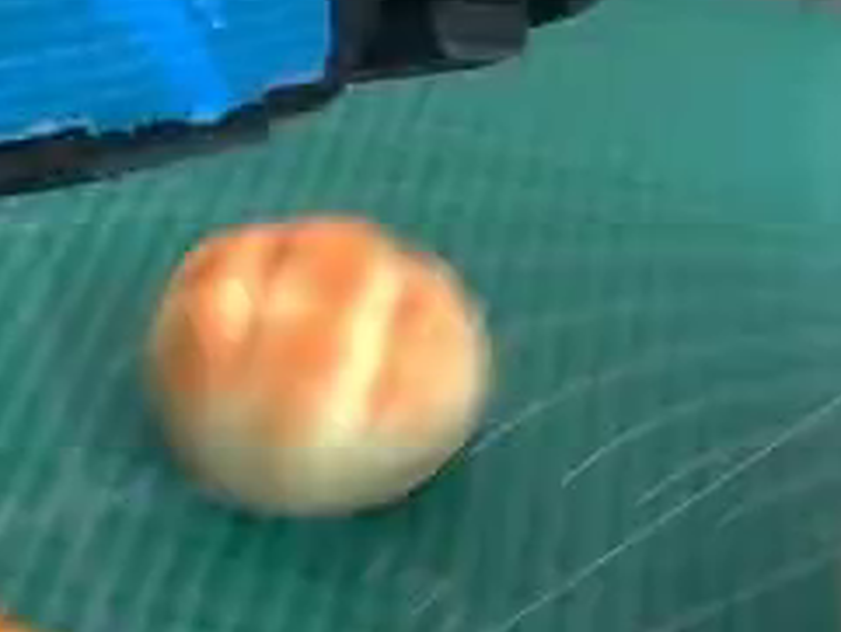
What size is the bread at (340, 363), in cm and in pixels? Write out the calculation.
Real span: about 7.7 cm
Opposite edges: (151, 387), (487, 345)
Span in pixels = sqrt((487 - 151)^2 + (387 - 345)^2) = 339 px
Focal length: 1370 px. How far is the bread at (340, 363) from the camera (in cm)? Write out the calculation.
Depth = focal length * real span / span in pixels = 1370 * 7.7 / 339 = 31.1 cm
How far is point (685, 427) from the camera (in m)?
0.351
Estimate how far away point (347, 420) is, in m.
0.295
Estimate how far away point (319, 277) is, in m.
0.305
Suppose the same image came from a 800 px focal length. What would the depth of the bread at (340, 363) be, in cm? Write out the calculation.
Depth = focal length * real span / span in pixels = 800 * 7.7 / 339 = 18.2 cm
